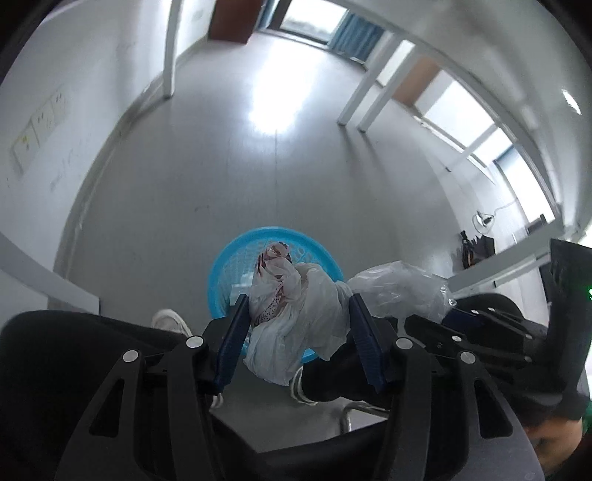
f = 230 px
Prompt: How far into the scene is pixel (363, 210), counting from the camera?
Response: 0.958 m

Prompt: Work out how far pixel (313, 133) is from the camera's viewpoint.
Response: 1.092 m

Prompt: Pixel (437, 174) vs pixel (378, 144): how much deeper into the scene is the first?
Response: 0.201 m

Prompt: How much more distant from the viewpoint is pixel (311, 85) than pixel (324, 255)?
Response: 0.931 m

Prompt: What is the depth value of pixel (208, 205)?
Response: 0.708 m

